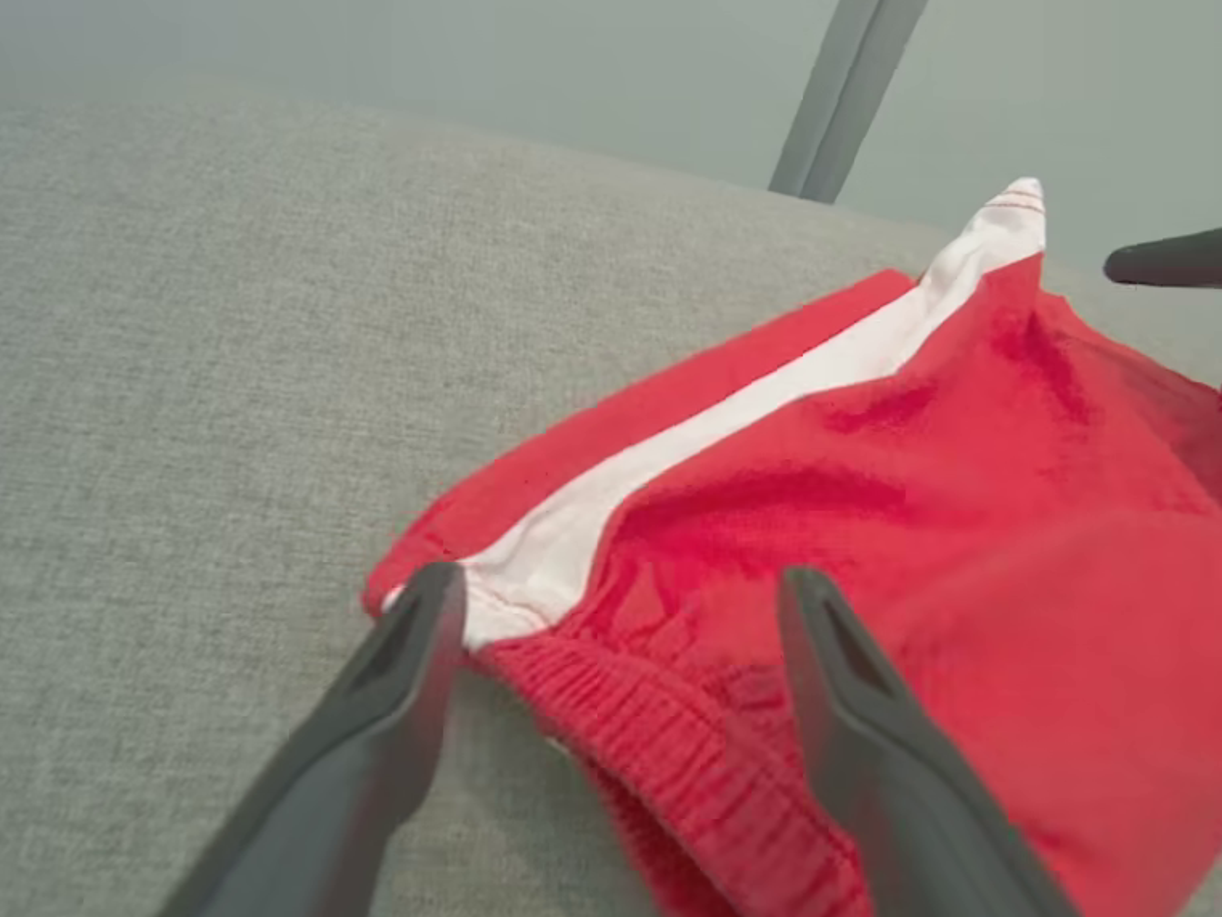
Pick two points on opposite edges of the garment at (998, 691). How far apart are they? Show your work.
True size ≈ 17.0 cm
Endpoints: (685, 362), (1189, 893)
Size in the image = √((1189 - 685)² + (893 - 362)²) = 732 px
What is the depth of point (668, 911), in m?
0.132
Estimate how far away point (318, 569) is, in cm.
16.3
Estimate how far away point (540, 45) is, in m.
0.588
